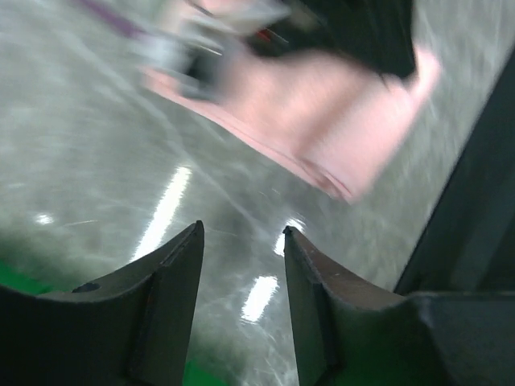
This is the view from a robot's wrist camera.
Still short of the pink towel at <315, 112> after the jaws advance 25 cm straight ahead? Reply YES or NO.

NO

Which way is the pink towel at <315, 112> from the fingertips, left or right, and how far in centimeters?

5.2 right

